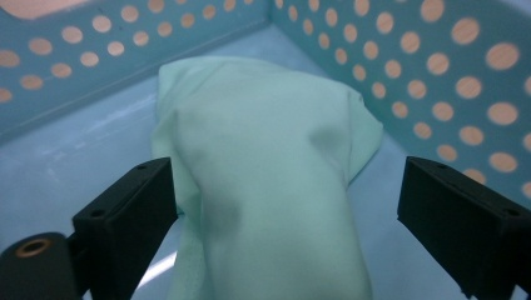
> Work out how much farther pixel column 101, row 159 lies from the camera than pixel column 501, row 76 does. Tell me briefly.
4.8 centimetres more distance.
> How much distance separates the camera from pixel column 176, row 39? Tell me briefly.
Pixel column 176, row 39 sits about 16.9 centimetres away.
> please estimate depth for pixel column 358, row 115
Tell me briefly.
Approximately 13.9 centimetres.
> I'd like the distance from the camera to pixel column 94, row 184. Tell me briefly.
Somewhere near 13.8 centimetres.
